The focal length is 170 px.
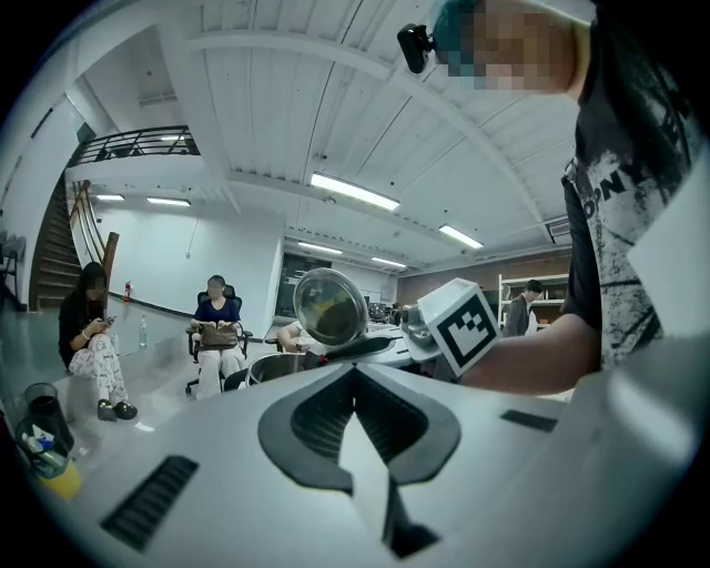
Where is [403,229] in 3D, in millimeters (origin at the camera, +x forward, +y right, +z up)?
(3237, 1013, 1099)

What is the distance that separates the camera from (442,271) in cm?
471.5

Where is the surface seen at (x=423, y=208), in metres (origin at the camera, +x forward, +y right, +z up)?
(2.690, 1.235, 1.330)

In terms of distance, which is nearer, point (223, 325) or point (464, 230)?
point (223, 325)

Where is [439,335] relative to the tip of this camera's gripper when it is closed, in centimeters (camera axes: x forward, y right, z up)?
(2.7, 7.0, 0.6)

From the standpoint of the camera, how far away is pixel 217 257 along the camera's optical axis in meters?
2.923

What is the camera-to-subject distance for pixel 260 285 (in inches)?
128.98

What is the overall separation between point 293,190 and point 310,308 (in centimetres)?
278.2

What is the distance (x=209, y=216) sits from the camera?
2845mm

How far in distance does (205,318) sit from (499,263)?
18.267 ft

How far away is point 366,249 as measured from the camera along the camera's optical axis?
190.46 inches

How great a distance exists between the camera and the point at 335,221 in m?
3.654

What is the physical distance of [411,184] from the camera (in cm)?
219.2

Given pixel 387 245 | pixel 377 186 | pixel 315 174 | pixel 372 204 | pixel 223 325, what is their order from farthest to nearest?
1. pixel 387 245
2. pixel 372 204
3. pixel 377 186
4. pixel 315 174
5. pixel 223 325

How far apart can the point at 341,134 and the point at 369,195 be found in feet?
2.662

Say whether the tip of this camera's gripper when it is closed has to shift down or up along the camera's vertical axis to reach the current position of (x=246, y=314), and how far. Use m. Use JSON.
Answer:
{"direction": "down", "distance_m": 0.608}

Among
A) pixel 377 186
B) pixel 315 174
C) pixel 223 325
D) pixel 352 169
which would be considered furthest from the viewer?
pixel 377 186

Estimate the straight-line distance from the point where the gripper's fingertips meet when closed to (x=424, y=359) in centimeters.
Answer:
6.6

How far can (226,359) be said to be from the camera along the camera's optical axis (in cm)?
114.0

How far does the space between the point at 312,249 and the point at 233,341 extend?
3.654 meters

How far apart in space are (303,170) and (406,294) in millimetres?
4862

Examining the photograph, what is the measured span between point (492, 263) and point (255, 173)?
5.393m

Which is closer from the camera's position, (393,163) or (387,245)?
(393,163)

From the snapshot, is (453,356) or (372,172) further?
(372,172)

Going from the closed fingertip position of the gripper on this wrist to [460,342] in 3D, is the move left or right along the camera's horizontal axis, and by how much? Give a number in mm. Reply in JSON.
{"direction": "right", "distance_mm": 92}

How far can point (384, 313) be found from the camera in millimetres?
3203

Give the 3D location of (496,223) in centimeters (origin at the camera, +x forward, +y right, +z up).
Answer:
(255.8, 277.1, 115.4)
